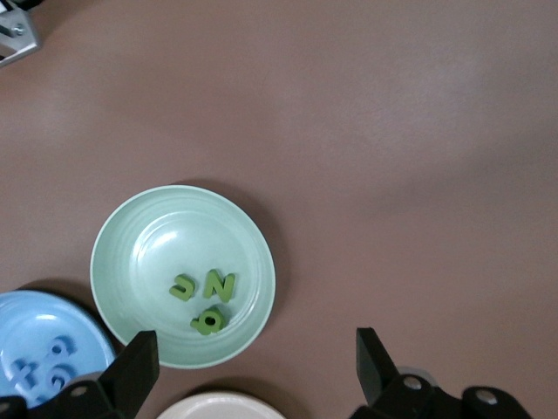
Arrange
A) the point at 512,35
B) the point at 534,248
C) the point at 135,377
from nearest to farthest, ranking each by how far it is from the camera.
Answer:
the point at 135,377 → the point at 512,35 → the point at 534,248

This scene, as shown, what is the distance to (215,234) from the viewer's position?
0.367 meters

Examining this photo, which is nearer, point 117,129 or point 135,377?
point 135,377

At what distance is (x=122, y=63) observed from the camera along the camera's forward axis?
1.165 ft

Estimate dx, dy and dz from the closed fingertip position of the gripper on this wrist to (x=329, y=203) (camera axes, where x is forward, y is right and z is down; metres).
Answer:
(0.197, 0.062, -0.067)

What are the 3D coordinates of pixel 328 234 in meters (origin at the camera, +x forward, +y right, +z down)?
(0.365, 0.051, 0.025)

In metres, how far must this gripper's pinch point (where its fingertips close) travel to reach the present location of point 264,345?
0.241

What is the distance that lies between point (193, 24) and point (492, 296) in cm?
42.8

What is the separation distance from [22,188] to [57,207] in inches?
1.81

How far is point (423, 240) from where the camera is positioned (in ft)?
1.178

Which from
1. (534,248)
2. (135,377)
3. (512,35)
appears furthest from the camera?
(534,248)

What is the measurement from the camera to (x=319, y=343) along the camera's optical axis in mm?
381

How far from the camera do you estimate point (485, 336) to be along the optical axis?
36.8cm

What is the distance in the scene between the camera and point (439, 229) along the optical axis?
0.357 m

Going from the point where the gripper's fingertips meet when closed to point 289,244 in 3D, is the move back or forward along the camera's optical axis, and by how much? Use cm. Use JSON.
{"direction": "forward", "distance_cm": 20.5}

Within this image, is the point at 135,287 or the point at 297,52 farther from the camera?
the point at 135,287

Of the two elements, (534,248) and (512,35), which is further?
(534,248)

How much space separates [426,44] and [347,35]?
80 millimetres

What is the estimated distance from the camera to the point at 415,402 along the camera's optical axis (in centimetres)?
9.5

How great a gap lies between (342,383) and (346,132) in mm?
282

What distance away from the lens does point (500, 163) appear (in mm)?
345

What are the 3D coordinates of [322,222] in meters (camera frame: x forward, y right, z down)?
(0.363, 0.044, 0.012)

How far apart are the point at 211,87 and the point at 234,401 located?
344 millimetres

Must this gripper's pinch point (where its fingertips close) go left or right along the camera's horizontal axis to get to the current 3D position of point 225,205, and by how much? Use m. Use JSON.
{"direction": "left", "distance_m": 0.046}

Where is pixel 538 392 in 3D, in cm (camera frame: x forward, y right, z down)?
(37.2, 28.6, 20.1)

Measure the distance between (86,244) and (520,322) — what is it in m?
0.491

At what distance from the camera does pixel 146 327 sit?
380mm
